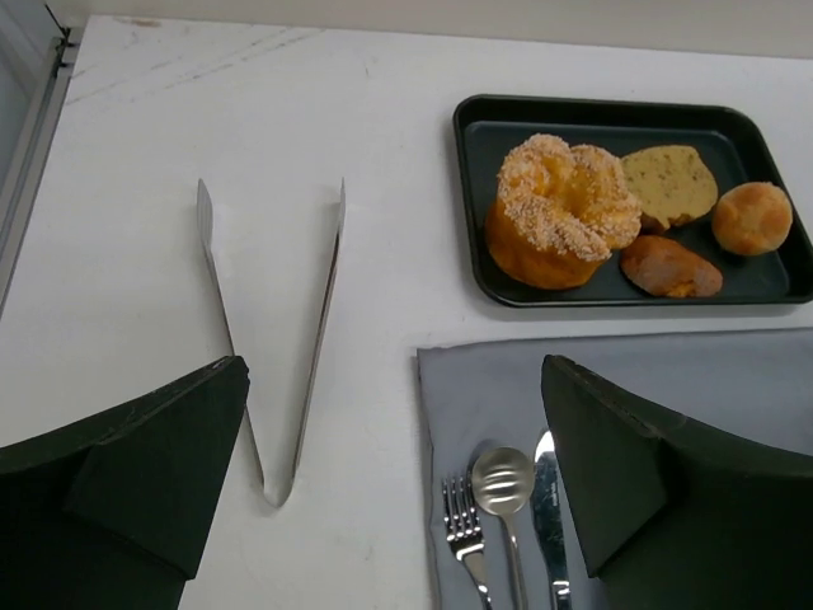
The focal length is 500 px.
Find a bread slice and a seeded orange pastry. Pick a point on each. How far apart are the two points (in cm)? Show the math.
Bread slice: pixel (670, 178), depth ≈ 49.1 cm
Seeded orange pastry: pixel (565, 210), depth ≈ 42.4 cm
Difference across the image ≈ 13.4 cm
Depth difference = 49.1 − 42.4 = 6.7 cm
Distance = √(difference across the image² + depth difference²) = √(13.4² + 6.7²) = 15.0 cm
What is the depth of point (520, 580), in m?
0.346
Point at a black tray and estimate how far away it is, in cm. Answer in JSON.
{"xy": [492, 123], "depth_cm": 52.5}
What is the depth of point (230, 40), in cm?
53.2
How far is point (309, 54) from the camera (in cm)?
53.6
